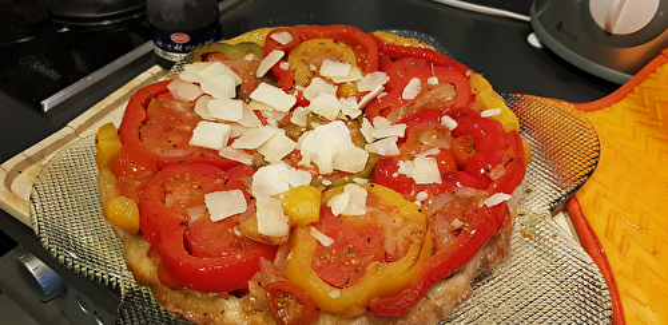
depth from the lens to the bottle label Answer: About 53.1 cm from the camera.
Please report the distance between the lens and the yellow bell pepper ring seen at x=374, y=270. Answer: Roughly 32.8 cm.
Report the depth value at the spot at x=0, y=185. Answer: Looks like 43.8 cm.
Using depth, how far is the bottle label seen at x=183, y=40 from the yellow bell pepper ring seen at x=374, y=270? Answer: ~29.3 cm
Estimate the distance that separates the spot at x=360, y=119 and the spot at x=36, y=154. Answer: Around 23.7 cm, point to point.
